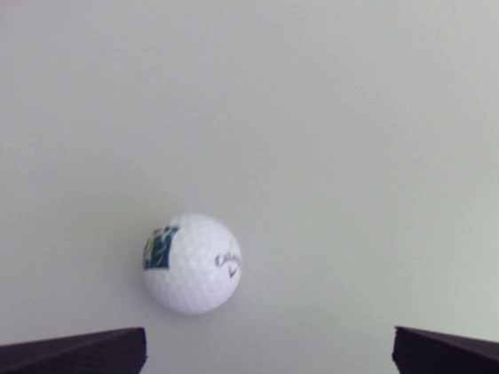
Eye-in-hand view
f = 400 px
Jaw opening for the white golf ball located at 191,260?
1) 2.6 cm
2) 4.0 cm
2)
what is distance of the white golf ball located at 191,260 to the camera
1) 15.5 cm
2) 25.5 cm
1)
